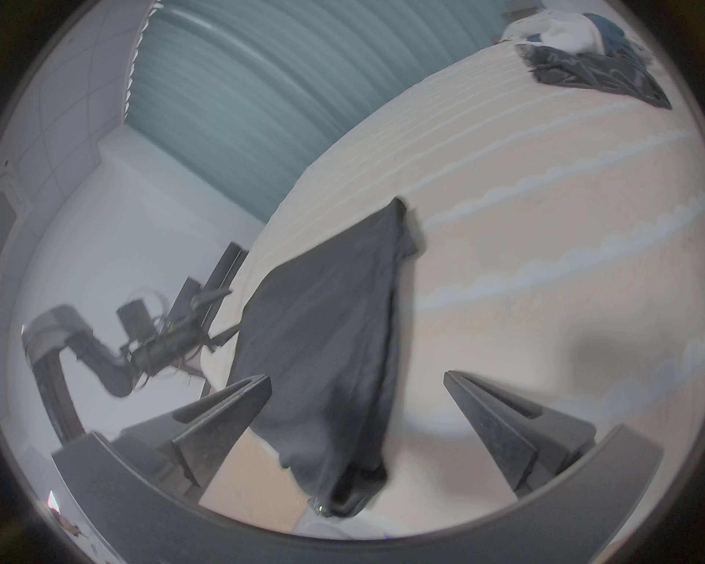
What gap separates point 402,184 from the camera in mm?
222

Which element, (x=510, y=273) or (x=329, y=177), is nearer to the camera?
(x=510, y=273)

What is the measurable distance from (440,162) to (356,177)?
0.205 m

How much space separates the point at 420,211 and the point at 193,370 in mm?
2720

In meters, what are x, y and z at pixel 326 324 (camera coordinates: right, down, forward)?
(-0.022, 0.036, 0.159)

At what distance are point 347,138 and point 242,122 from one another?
1.262m

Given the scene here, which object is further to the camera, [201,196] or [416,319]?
[201,196]

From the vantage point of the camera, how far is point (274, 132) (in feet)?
4.419

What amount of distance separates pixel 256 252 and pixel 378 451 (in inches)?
32.01

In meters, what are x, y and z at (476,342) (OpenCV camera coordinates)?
(0.067, 0.032, 0.088)

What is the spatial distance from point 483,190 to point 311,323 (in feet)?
0.626

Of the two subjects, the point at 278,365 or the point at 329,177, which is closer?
the point at 278,365

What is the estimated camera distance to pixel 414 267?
0.474 feet

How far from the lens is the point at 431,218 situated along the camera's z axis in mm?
158

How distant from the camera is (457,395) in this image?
0.073m

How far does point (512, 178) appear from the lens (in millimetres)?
114

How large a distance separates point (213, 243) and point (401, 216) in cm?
251.8

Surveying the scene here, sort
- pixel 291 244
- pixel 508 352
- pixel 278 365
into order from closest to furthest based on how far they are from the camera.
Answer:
pixel 508 352
pixel 278 365
pixel 291 244

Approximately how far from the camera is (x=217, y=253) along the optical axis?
2.002m

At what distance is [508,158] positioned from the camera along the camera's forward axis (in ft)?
0.405

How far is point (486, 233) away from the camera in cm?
11.3

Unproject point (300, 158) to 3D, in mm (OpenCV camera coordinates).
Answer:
(-479, -1157, 1561)

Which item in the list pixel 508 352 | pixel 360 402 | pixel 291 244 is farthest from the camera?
pixel 291 244
